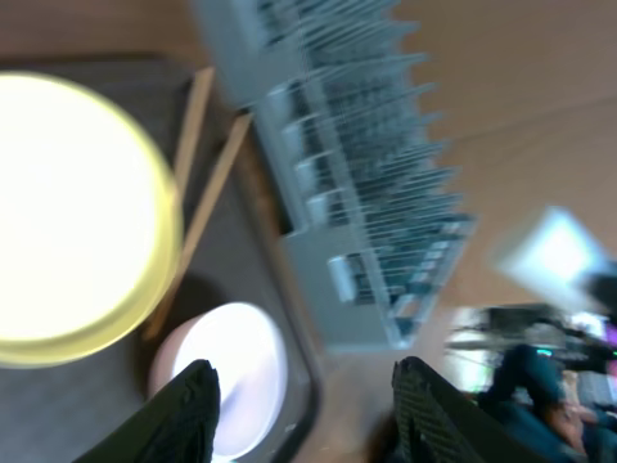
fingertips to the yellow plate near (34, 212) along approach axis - 7.3 in.
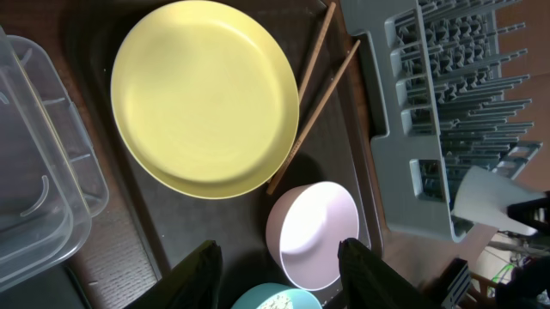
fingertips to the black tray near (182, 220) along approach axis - 5.6 in.
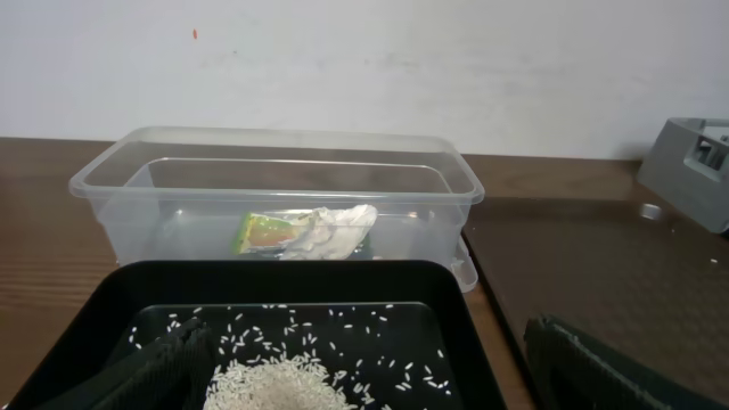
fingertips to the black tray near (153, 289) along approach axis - 6.6 in.
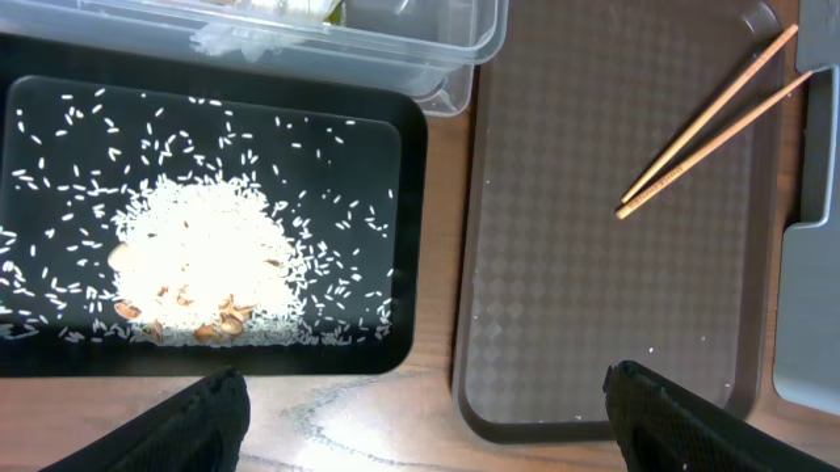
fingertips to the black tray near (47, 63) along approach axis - 8.0 in.
